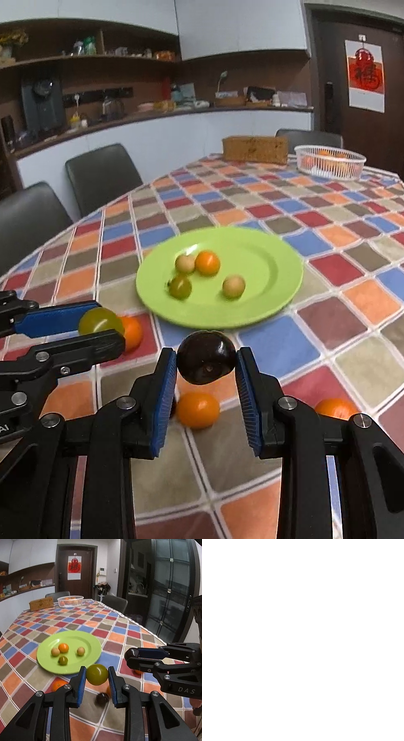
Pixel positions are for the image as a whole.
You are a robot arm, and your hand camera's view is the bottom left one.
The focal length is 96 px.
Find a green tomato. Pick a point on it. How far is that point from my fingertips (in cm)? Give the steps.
Where the fingertips would meet: pixel (96, 669), depth ≈ 13.1 cm
Green tomato: pixel (97, 674), depth ≈ 11.0 cm
Ahead = object depth - fingertip depth = 11.0 - 13.1 = -2.1 cm
Right of the fingertips ≈ 0.1 cm
Down from the fingertips ≈ 0.1 cm
Total distance = √(ahead² + right² + down²) = √((-2.1)² + 0.1² + 0.1²) = 2.1 cm
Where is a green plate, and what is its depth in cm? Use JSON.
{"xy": [88, 641], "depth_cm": 35.3}
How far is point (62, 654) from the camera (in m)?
0.300
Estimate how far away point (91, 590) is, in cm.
216.3
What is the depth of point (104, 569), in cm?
185.8
